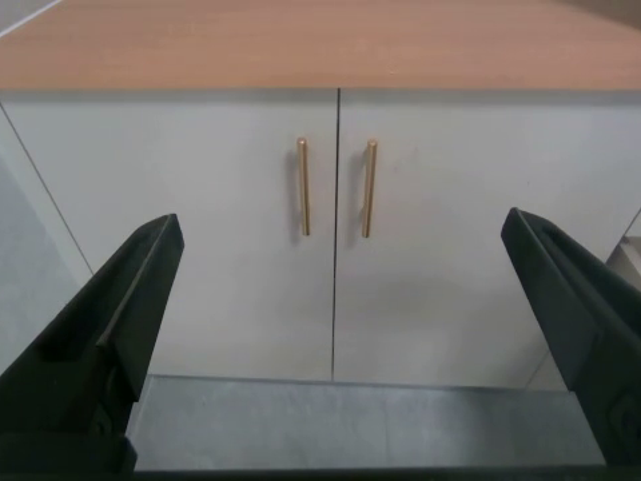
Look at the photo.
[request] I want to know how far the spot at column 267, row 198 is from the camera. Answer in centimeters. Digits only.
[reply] 55.5
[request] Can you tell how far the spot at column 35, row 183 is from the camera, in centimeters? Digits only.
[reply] 56.3
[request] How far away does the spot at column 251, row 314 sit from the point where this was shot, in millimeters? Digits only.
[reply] 734
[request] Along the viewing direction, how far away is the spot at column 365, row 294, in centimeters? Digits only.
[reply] 68.2
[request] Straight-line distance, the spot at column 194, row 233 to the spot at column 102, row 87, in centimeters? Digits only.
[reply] 22.3
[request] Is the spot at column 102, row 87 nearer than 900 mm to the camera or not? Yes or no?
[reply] yes
